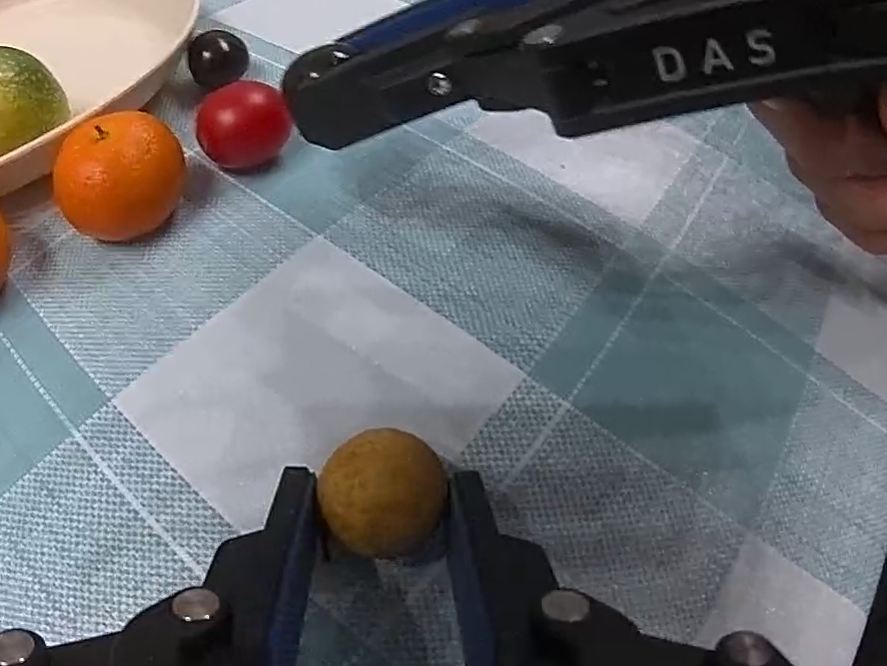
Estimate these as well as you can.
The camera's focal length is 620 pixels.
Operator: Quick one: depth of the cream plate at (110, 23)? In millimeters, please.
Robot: Maybe 259 millimeters.
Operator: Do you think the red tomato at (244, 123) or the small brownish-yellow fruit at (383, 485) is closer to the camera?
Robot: The closer one is the small brownish-yellow fruit.
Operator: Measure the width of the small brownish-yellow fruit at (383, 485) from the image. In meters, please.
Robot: The small brownish-yellow fruit at (383, 485): about 0.024 meters.
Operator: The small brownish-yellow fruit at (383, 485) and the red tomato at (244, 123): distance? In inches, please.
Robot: I get 4.8 inches.
